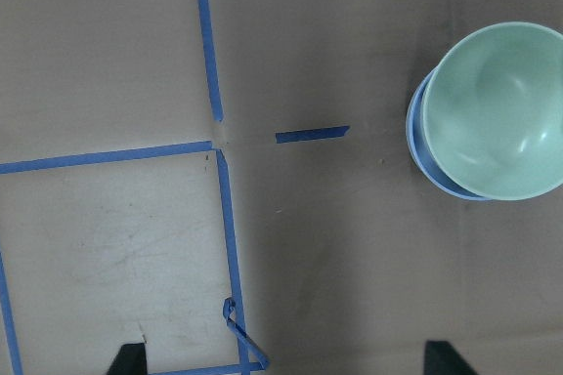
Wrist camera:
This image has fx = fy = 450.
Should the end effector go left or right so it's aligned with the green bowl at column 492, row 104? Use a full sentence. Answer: To bring the tool in line with the green bowl at column 492, row 104, nudge it right.
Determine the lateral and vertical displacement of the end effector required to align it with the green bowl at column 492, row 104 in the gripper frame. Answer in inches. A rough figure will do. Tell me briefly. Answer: It's 9 in to the right and 4 in up.
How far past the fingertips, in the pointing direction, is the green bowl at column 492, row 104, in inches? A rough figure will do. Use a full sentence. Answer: Measured along the approach axis, the fingertips are short of the green bowl at column 492, row 104 by 11 in.
